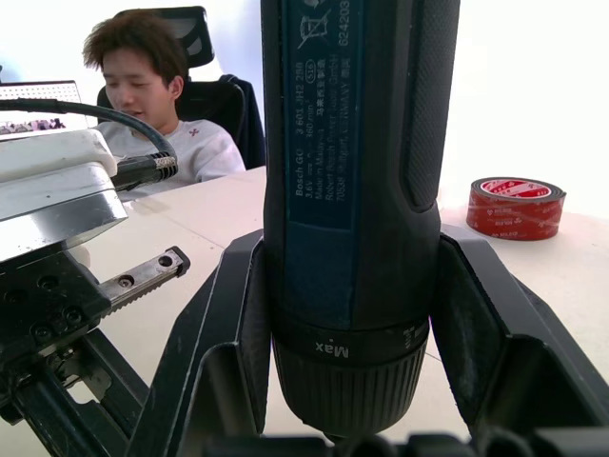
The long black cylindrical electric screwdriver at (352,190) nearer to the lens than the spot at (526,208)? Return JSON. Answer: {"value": true}
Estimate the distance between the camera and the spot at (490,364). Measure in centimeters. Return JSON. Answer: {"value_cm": 6.0}
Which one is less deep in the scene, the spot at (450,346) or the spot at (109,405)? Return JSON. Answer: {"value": "spot at (450,346)"}
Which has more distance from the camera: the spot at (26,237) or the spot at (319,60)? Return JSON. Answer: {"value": "spot at (26,237)"}
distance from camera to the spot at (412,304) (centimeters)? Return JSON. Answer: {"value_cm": 7.4}
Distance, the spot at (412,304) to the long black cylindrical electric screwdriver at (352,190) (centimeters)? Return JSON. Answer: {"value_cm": 2.7}
